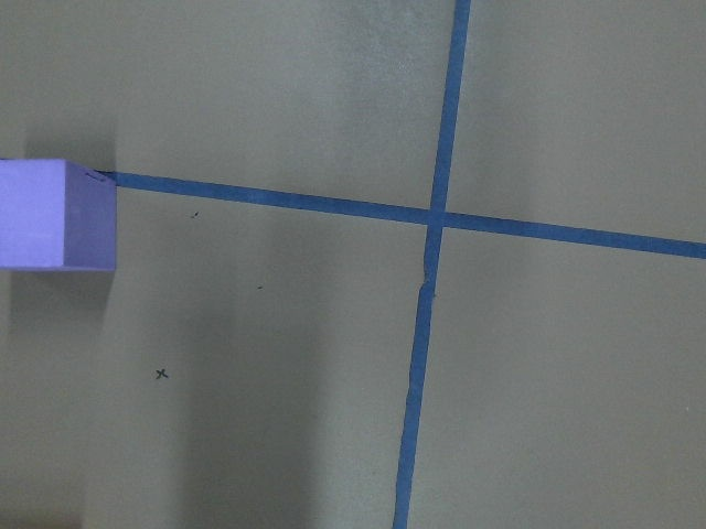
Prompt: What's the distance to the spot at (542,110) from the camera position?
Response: 34.0 cm

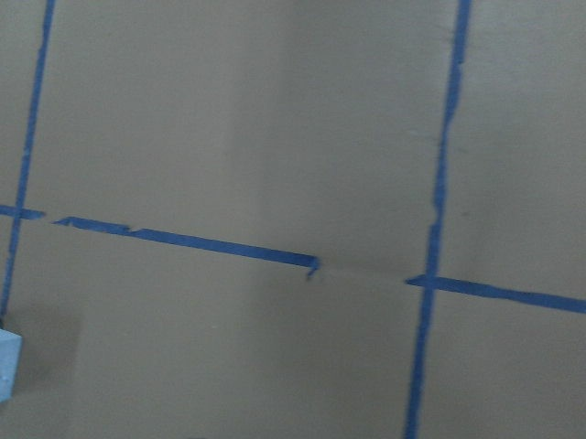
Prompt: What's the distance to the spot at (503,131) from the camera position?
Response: 32.1 cm

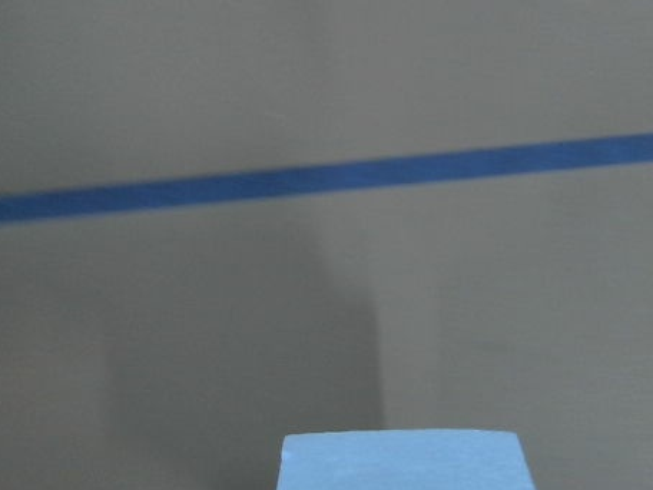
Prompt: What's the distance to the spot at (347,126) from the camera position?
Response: 23.0 cm

